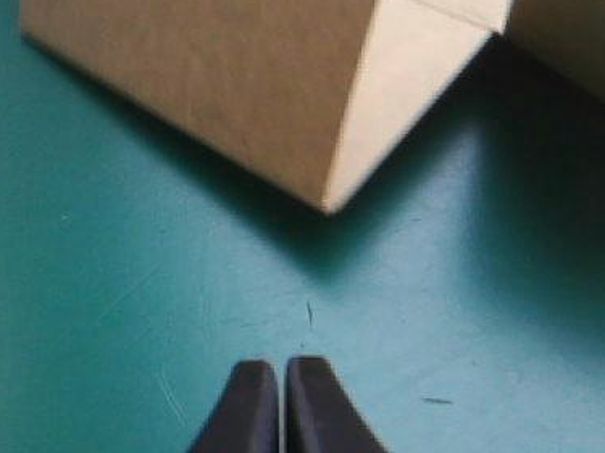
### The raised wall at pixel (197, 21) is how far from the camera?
Around 27.9 centimetres.

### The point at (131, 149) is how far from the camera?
Around 32.0 centimetres.

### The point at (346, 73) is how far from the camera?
Around 24.4 centimetres.

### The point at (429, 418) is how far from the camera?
Around 26.2 centimetres.

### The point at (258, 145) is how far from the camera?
Around 27.6 centimetres.

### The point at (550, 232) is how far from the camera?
Around 29.7 centimetres.

